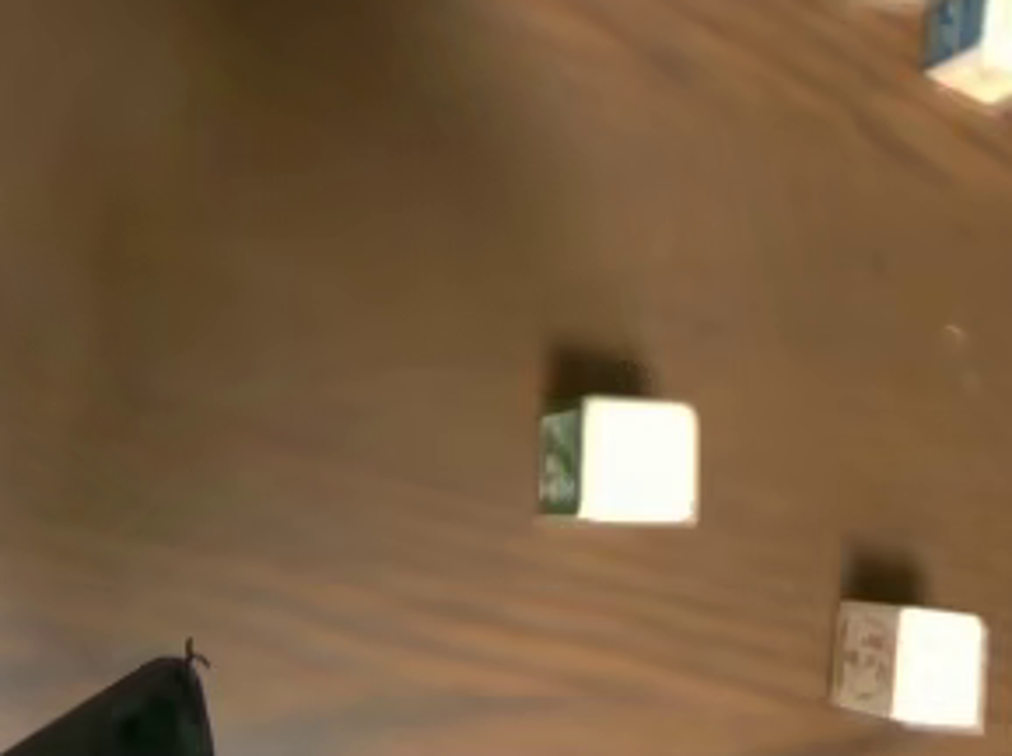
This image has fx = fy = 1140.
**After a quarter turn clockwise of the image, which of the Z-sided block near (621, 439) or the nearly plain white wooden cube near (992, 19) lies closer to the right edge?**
the nearly plain white wooden cube

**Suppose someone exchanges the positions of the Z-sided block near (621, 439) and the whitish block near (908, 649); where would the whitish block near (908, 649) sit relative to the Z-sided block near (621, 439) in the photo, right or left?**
left

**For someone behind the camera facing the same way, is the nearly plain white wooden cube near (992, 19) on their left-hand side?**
no

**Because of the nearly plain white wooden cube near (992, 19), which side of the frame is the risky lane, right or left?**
right

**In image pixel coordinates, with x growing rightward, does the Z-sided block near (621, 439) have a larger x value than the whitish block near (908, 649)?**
no

